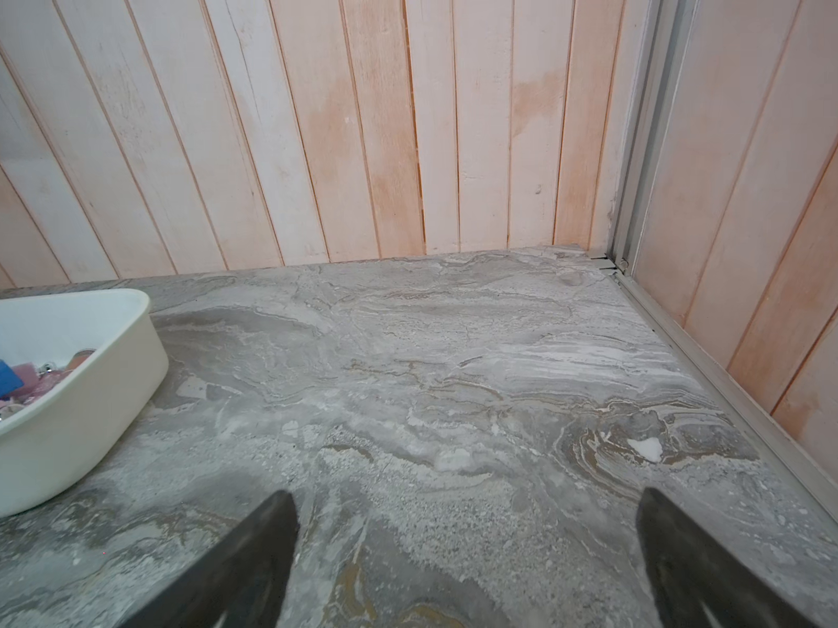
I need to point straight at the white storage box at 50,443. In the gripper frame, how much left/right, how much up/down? Move 252 millimetres left and 73 millimetres down.
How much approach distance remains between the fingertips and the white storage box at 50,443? 90 millimetres in the pointing direction.
